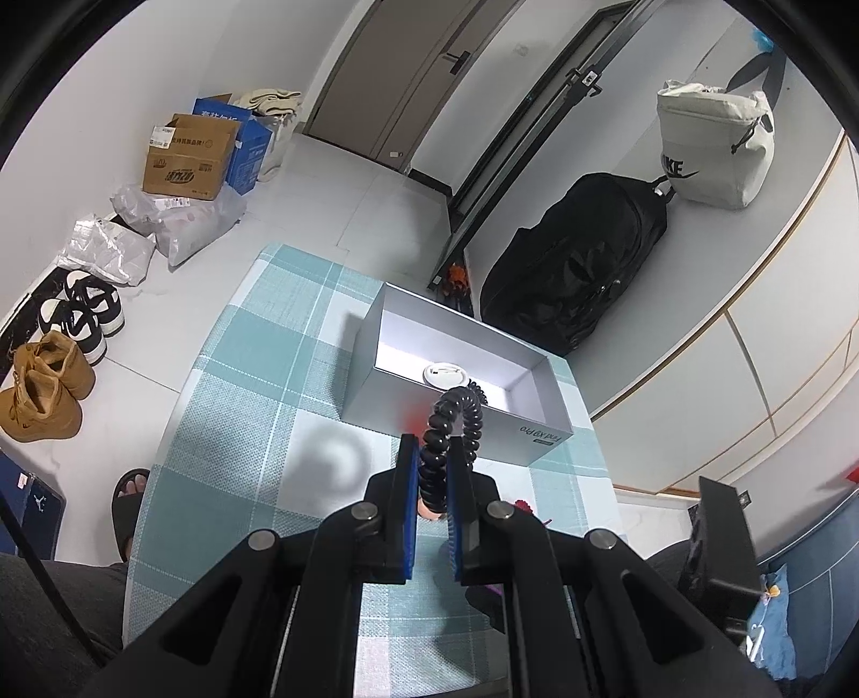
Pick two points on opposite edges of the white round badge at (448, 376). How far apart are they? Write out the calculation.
True size ~ 4.5 cm
Edge pixels: (422, 376), (468, 376)
Size in pixels = 468 - 422 = 46 px
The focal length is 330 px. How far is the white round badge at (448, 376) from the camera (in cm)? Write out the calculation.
Distance = focal length * true size / size in pixels = 330 * 4.5 / 46 = 32.3 cm
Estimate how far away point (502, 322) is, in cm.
65.5
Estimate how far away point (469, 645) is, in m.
0.16
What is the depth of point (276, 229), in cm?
102.5
